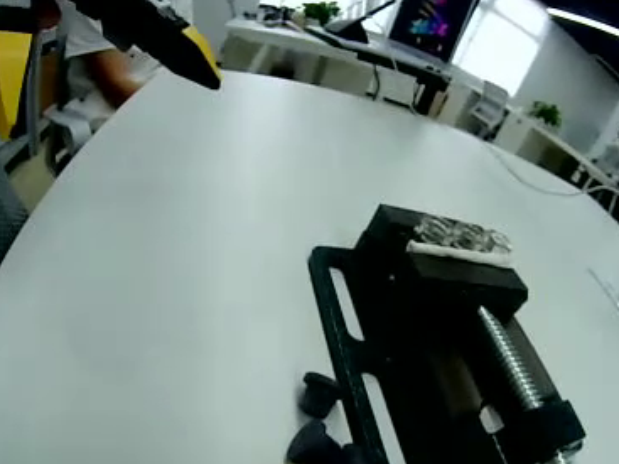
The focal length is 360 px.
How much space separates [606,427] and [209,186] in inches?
12.98

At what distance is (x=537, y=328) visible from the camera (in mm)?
221

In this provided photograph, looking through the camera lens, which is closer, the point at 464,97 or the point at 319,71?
the point at 319,71

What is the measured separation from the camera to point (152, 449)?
0.100 meters

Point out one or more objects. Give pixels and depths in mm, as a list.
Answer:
- black vise [449,336]: 151 mm
- table [147,312]: 149 mm

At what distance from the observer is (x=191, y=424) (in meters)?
0.113

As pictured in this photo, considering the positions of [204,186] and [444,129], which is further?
[444,129]

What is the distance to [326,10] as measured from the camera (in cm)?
274.3

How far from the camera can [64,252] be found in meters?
0.164

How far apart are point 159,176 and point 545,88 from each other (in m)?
5.280

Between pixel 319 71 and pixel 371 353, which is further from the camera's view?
pixel 319 71

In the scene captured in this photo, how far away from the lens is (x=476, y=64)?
3855 millimetres

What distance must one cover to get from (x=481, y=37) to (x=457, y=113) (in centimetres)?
111.7

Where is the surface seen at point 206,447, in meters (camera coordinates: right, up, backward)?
(-0.039, -0.074, -0.107)

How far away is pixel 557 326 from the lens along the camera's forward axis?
23.1 cm

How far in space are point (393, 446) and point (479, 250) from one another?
112mm

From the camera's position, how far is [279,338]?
15.7cm

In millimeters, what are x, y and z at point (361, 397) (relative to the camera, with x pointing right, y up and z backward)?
(21, -68, -136)
